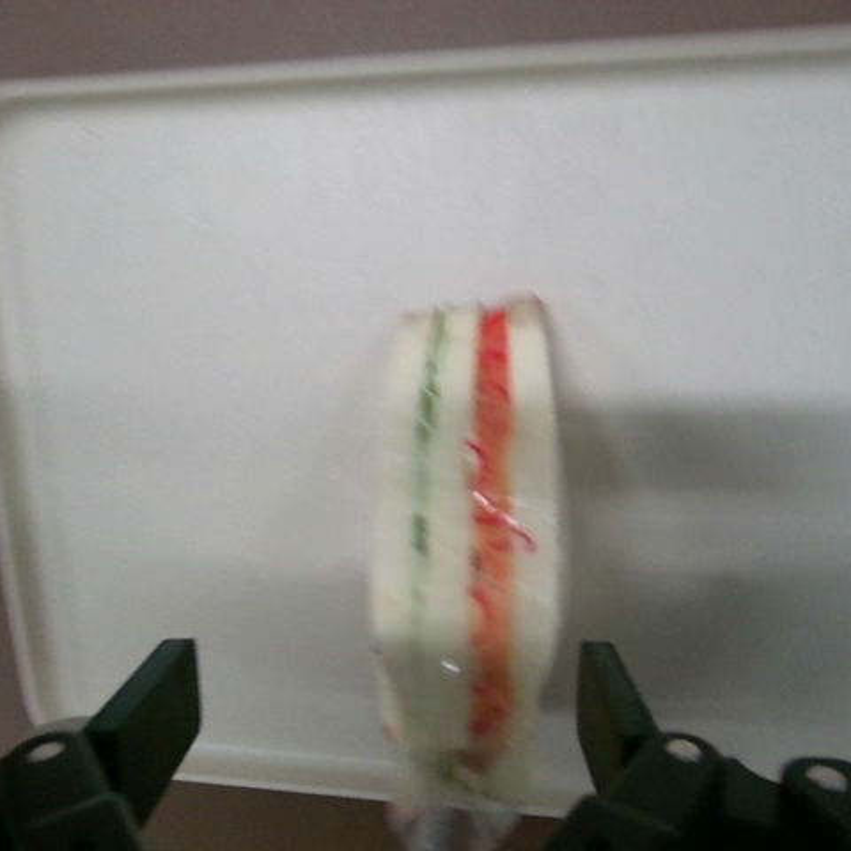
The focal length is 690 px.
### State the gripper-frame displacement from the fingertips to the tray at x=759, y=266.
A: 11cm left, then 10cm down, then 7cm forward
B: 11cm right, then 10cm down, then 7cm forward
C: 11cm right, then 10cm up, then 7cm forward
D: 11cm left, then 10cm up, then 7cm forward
C: 11cm right, then 10cm up, then 7cm forward

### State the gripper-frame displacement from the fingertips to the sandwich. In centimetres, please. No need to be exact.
2cm right, then 2cm up, then 1cm forward

